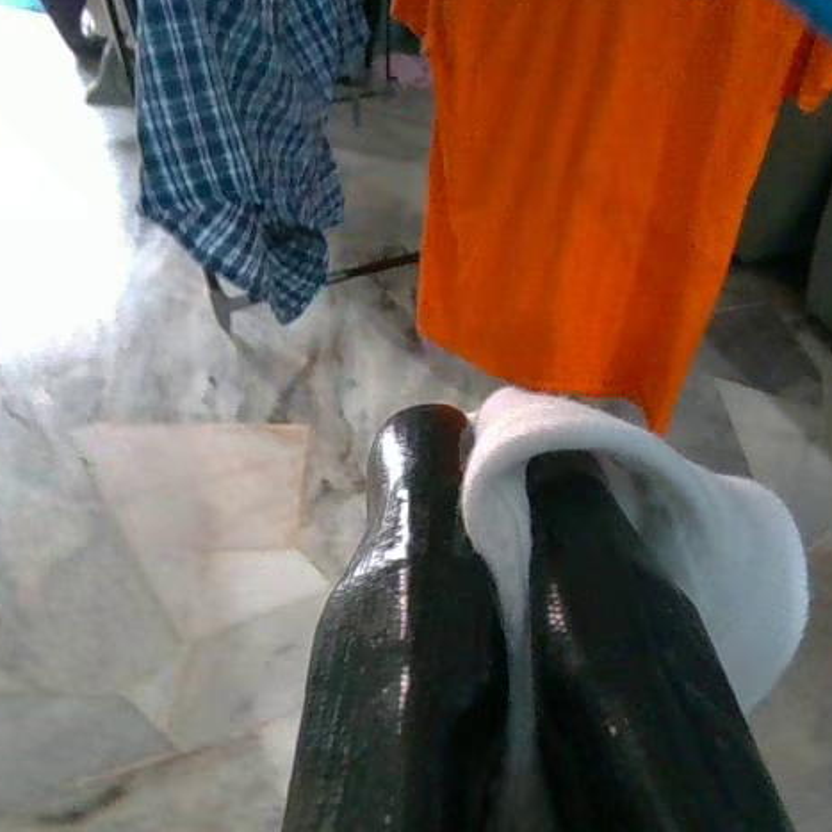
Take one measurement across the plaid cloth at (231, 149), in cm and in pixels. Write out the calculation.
Real size ≈ 16.3 cm
Edges: (141, 149), (328, 149)
Apparent size = 328 - 141 = 187 px
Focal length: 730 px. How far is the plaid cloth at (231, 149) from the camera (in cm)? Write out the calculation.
Depth = focal length · real size / apparent size = 730 · 16.3 / 187 = 63.6 cm
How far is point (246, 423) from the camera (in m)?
1.01
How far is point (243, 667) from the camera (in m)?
0.79
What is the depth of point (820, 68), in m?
0.64
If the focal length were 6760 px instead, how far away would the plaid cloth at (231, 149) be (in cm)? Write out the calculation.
Depth = focal length · real size / apparent size = 6760 · 16.3 / 187 = 589.2 cm
